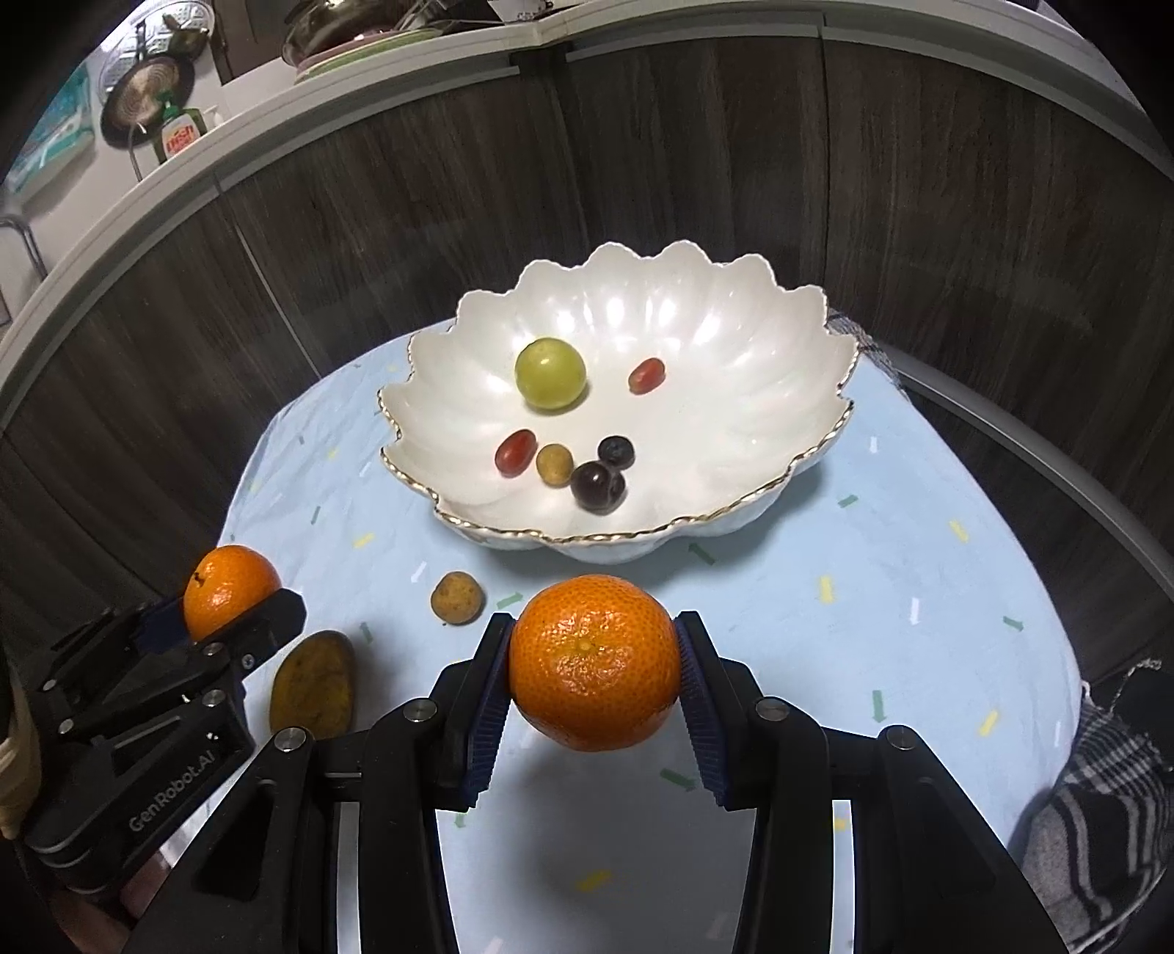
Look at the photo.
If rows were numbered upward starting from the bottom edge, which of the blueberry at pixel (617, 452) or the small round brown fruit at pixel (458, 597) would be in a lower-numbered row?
the small round brown fruit
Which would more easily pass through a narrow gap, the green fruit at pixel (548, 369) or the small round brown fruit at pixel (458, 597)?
the small round brown fruit
